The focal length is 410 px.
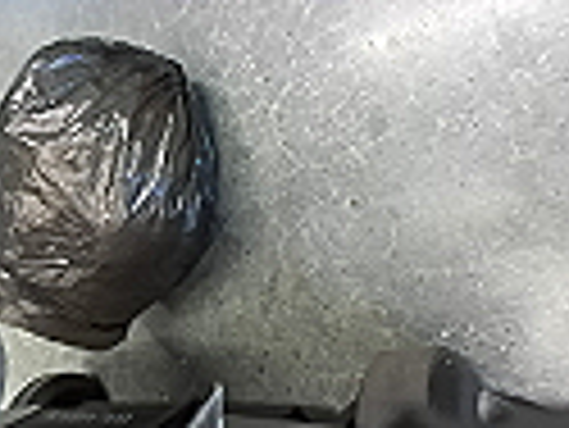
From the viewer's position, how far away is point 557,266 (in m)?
0.315

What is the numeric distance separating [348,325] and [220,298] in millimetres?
174

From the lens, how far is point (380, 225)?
0.394 metres

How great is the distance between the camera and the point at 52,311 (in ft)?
1.505

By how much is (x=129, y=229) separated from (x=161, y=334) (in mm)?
233

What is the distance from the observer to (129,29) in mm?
570

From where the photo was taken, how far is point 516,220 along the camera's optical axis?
0.329 m

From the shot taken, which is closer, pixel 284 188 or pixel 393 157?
pixel 393 157

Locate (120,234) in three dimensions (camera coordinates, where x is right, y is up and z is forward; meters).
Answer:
(-0.162, -0.020, 0.412)

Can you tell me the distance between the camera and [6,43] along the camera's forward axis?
0.766 metres

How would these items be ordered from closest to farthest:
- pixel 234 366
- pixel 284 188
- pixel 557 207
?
pixel 557 207 → pixel 284 188 → pixel 234 366

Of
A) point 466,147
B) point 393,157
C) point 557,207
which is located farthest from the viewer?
point 393,157

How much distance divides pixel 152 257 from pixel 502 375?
13.75 inches

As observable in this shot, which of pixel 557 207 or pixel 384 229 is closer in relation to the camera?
pixel 557 207

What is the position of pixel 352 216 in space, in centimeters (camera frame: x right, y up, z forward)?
(6.8, -0.2, 40.9)

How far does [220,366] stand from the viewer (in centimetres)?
52.7

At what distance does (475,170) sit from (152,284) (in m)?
0.348

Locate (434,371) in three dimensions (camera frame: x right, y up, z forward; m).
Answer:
(0.108, -0.113, 0.293)

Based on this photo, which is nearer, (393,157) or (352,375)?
(393,157)

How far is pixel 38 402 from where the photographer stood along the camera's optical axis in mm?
589

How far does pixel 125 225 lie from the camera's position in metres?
0.410

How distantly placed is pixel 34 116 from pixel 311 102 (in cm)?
26.9

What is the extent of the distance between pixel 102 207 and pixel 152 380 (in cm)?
32.3
